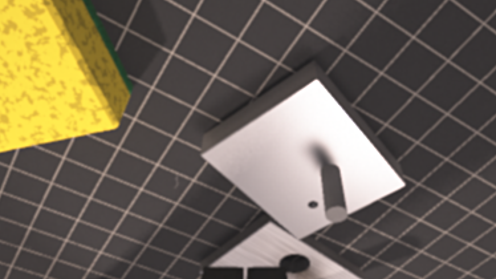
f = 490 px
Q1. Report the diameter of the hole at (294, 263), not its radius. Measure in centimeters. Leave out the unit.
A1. 2.0

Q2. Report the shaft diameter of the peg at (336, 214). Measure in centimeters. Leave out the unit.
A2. 1.0

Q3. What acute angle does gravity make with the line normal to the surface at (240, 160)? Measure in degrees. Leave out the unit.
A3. 0

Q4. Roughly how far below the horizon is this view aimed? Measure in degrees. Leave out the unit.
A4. 52

